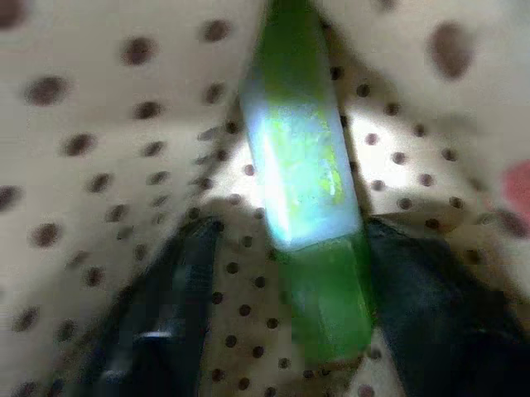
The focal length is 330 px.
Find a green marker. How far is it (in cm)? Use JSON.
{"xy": [302, 182], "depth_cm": 8.9}
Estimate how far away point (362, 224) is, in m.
0.096
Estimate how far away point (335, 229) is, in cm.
9.1
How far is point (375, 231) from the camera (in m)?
0.095
